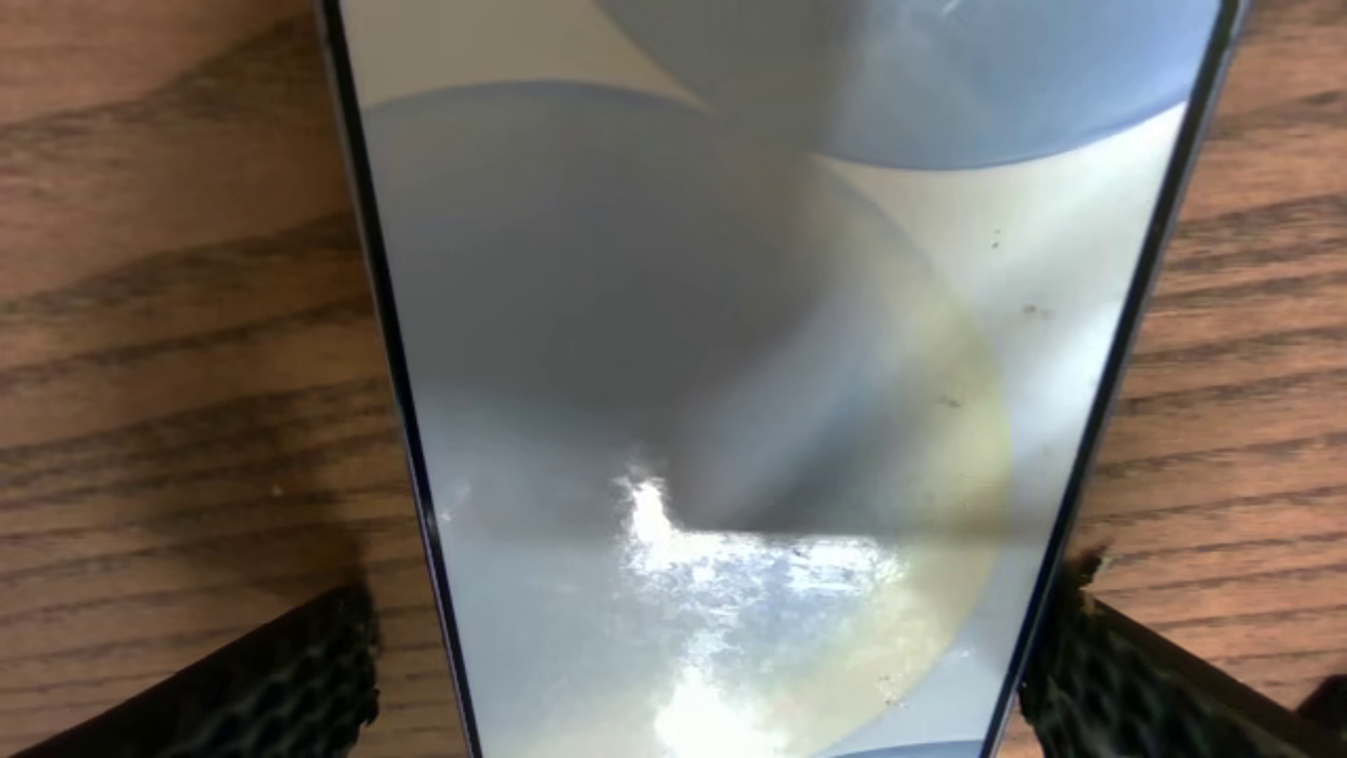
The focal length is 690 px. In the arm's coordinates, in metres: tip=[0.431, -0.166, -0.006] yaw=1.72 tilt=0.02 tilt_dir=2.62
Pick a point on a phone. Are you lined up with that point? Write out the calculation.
Phone: pixel (716, 674)
Where the gripper would land: (668, 622)
Error right in the picture ≈ 0.007 m
Error up in the picture ≈ -0.003 m
Picture right, in the arm's axes = (cos(yaw), sin(yaw)) = (cos(1.72), sin(1.72)) = (-0.149, 0.989)
Picture up, in the arm's axes = (-sin(yaw), cos(yaw)) = (-0.989, -0.149)
Move = error right · picture right + error up · picture up = 0.007 · (-0.149, 0.989) + (-0.003) · (-0.989, -0.149) = (0.002, 0.007) m
Goal = tip + move = (0.431, -0.166) + (0.002, 0.007) = (0.433, -0.159) m
Distance to move = √(0.002² + 0.007²) = 0.007 m
Lined up (within 0.02 m)? 0.007 < 0.02, so yes
